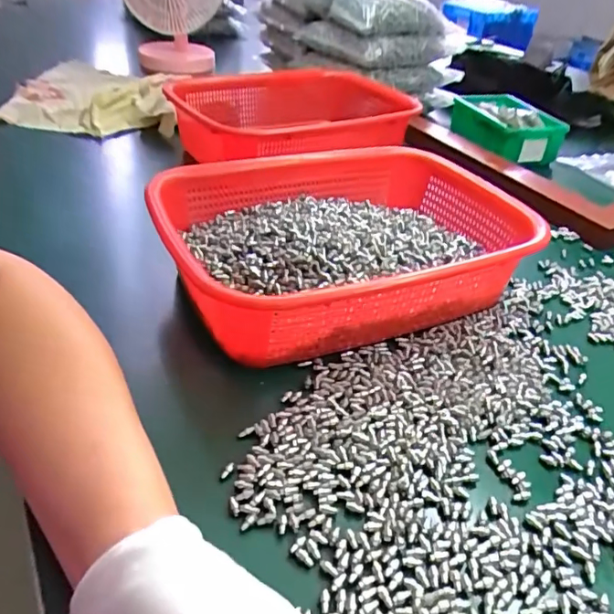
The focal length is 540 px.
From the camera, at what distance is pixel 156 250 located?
1057 mm

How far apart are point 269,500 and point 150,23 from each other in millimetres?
849

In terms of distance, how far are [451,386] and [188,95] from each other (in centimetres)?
48.7

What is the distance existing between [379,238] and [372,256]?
31 mm

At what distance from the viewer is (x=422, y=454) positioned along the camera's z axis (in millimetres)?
311

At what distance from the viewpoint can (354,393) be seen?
0.351 metres

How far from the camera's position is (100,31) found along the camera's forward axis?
1.229 meters

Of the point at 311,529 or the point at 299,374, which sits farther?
the point at 299,374

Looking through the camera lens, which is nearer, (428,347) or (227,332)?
(227,332)

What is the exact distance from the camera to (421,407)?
343 mm

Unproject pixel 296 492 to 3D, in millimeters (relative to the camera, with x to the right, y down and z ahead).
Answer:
(-6, 100, 288)

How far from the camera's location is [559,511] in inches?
11.46

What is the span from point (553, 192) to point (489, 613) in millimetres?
551

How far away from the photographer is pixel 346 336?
0.370 meters

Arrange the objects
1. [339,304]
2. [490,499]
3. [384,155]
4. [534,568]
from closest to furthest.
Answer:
[534,568]
[490,499]
[339,304]
[384,155]

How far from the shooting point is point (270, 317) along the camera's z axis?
0.315 m

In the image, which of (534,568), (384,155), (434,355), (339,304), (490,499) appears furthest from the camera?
(384,155)

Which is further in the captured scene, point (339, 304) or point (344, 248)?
point (344, 248)

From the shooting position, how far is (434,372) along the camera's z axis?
37.1 centimetres

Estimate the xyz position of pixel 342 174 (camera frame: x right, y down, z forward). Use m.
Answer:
(0.034, -0.129, 0.524)

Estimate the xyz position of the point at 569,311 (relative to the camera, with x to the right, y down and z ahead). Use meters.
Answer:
(0.222, 0.003, 0.453)

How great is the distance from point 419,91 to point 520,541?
76.6 centimetres

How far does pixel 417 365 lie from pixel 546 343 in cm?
11.6
